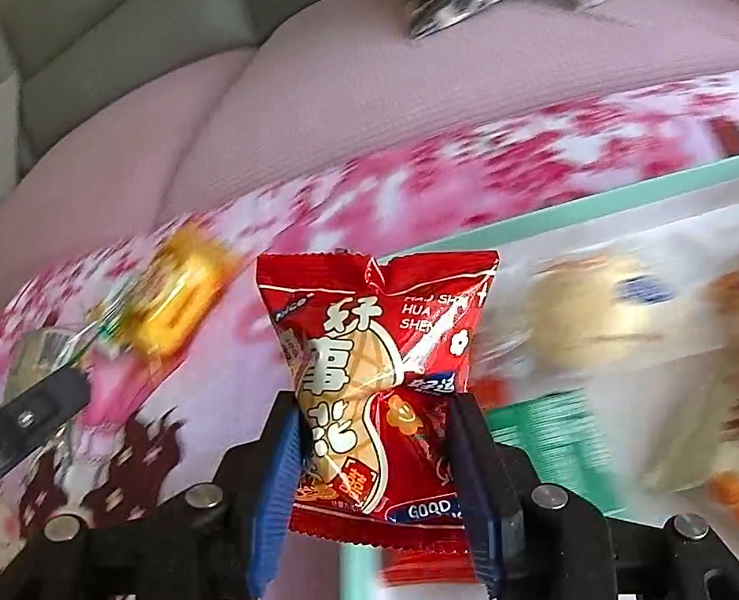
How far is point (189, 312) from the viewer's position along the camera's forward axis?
12.35 inches

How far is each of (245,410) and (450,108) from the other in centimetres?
27.6

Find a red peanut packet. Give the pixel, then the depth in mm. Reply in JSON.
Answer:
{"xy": [374, 361], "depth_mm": 109}

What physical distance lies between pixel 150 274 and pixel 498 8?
15.90 inches

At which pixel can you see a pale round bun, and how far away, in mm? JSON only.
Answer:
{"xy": [578, 314], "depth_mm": 169}

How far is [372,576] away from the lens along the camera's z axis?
0.562 ft

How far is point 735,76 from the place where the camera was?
0.26 meters

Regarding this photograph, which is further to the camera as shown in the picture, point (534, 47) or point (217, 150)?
point (217, 150)

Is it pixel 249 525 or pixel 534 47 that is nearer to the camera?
pixel 249 525

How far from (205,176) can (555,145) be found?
35.9 cm

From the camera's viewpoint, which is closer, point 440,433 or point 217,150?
point 440,433

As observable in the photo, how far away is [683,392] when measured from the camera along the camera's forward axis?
0.566 ft

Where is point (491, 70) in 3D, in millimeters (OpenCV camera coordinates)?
(104, -194, 369)

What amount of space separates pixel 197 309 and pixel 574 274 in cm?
24.4

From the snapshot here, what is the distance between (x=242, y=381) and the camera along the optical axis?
0.924ft

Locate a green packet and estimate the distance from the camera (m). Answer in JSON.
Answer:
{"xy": [551, 432], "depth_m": 0.162}

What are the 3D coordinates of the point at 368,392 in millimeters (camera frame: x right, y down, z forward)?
(0, 21, 107)

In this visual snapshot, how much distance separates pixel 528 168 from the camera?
11.27 inches

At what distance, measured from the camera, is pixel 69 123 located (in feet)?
3.23

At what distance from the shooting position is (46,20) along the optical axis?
89.2 cm

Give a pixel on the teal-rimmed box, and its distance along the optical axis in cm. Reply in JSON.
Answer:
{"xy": [637, 196], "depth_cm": 21.6}
